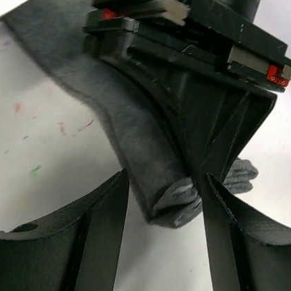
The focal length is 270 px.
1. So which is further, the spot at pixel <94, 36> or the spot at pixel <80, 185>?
spot at pixel <80, 185>
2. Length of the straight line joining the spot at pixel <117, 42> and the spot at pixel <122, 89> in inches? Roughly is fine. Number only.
4
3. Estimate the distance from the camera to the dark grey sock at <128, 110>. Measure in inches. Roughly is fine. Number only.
8
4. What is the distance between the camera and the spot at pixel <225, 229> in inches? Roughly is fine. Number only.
3
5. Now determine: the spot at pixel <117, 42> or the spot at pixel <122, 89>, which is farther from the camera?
spot at pixel <122, 89>
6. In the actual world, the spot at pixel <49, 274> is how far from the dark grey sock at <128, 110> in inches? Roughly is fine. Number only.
6
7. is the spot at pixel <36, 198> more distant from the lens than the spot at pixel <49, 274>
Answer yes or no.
yes
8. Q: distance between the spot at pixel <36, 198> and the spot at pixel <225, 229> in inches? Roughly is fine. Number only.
5
